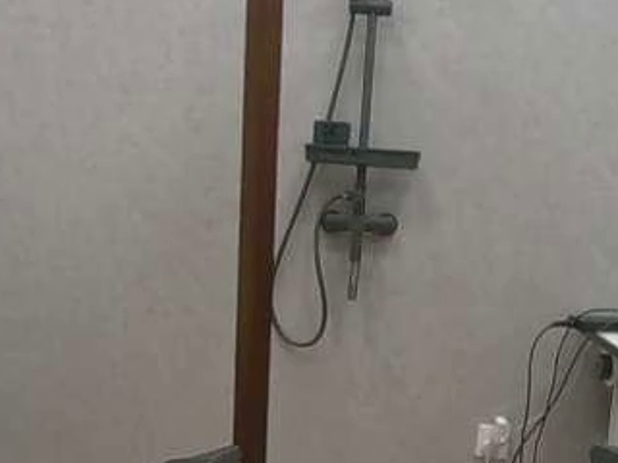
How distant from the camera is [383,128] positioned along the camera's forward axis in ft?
6.392

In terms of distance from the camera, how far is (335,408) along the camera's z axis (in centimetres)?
198.8

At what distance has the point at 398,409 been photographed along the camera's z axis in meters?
1.973

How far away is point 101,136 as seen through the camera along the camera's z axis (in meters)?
2.015

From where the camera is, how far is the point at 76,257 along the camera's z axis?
6.679 ft

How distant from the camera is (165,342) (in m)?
2.023

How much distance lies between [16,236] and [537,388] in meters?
1.417

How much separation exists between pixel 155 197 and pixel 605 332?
1.161 m

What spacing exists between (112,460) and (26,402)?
277 mm

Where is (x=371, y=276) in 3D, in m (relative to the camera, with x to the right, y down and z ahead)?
(0.165, 0.119, 1.966)

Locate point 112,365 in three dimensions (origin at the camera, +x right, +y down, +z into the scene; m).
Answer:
(-0.513, 0.357, 2.039)

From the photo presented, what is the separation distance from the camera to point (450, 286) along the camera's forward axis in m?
1.948

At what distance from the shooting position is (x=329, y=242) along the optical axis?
1963 millimetres

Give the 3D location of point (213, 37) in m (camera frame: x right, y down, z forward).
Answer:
(-0.235, -0.485, 1.978)

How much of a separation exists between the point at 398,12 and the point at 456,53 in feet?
0.580

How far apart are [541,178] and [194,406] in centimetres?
108.6

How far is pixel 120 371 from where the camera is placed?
80.23 inches

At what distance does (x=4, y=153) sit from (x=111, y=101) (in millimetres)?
309
